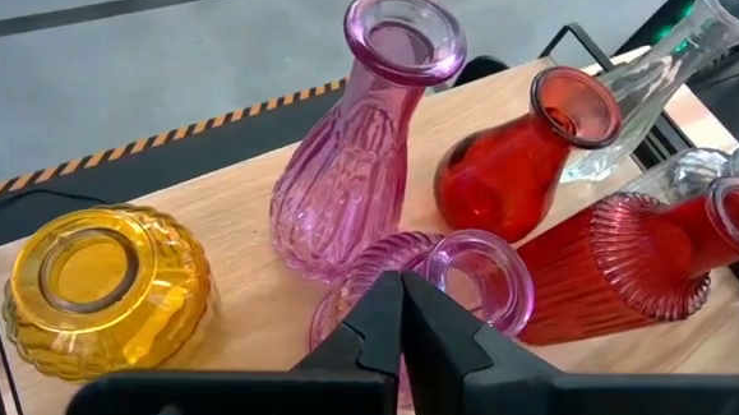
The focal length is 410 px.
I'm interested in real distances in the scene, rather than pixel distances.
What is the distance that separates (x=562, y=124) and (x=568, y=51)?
0.189 m

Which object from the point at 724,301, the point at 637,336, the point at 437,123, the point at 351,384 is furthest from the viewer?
the point at 724,301

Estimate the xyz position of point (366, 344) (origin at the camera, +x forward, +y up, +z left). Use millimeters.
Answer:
(66, -22, 0)

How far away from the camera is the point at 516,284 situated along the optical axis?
12.6cm

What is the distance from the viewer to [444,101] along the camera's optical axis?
30.2 centimetres

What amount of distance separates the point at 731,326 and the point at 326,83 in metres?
1.379

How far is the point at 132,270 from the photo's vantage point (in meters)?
0.118

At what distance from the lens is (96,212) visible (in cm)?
12.2

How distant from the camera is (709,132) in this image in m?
0.580

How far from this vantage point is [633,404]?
36mm

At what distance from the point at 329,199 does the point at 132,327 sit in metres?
0.079

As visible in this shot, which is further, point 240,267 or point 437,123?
point 437,123

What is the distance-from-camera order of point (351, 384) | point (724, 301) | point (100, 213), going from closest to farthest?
point (351, 384)
point (100, 213)
point (724, 301)

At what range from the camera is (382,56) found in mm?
107

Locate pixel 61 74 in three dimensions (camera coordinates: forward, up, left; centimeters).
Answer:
(133.8, 43.3, 100.4)

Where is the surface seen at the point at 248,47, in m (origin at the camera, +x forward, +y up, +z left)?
(1.557, 0.598, 0.455)

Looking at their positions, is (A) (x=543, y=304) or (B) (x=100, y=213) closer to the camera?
(B) (x=100, y=213)

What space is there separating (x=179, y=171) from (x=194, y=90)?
0.331 m

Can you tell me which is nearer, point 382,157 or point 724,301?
point 382,157

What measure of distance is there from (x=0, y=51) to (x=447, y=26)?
5.808ft

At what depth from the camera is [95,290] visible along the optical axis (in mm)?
112

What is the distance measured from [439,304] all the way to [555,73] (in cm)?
14.8

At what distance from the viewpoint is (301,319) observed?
0.210 metres
